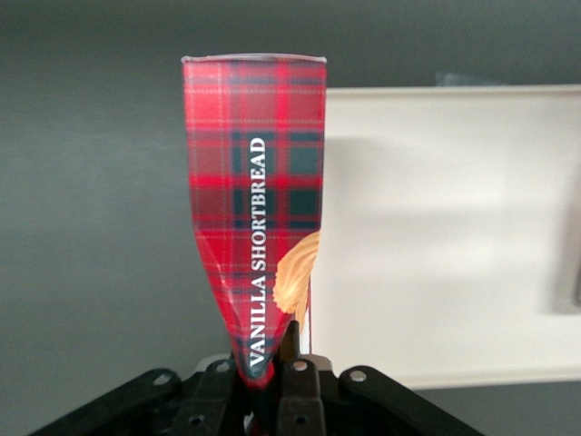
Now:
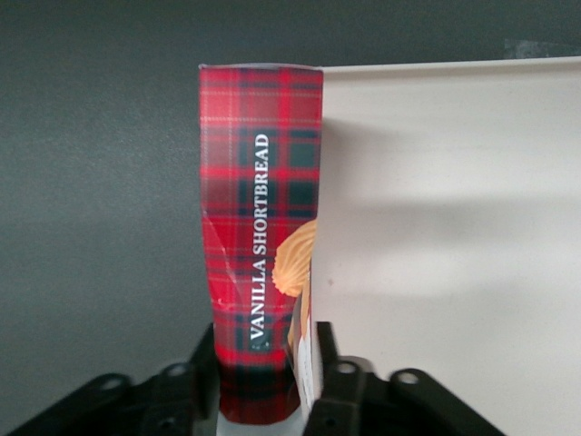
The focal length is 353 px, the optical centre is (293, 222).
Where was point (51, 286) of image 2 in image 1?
[108, 243]
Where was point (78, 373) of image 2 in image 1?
[126, 308]
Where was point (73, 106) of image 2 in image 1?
[129, 112]
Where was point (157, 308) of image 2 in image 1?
[186, 260]
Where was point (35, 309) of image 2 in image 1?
[96, 260]
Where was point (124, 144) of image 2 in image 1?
[166, 141]
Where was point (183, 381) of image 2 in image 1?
on the gripper
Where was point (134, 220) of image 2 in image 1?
[171, 195]
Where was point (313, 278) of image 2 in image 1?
hidden
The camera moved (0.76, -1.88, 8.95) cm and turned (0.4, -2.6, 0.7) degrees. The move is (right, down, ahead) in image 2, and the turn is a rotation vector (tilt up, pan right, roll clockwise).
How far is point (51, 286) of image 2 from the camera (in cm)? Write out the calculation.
In image 1: (108, 243)
Lens distortion: small
Without the rotation = (108, 243) rotated by (-0.4, 2.6, -0.7) degrees = (128, 247)
Disparity in x = 128 − 51 = 77 px
Pixels from centre = 128 − 293 = -165 px
Depth = (focal length × move right − pixels from centre × move ahead) ÷ disparity = (353 × 0.76 − (-165) × 8.95) ÷ 77 = (268.28 − (-1476.75)) ÷ 77 = 1745.03 ÷ 77 = 22.7 cm
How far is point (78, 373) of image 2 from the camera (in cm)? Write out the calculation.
In image 1: (126, 308)
Lens distortion: small
Without the rotation = (126, 308) rotated by (-0.4, 2.6, -0.7) degrees = (146, 311)
Disparity in x = 146 − 78 = 68 px
Pixels from centre = 146 − 293 = -147 px
Depth = (focal length × move right − pixels from centre × move ahead) ÷ disparity = (353 × 0.76 − (-147) × 8.95) ÷ 68 = (268.28 − (-1315.65)) ÷ 68 = 1583.93 ÷ 68 = 23.3 cm
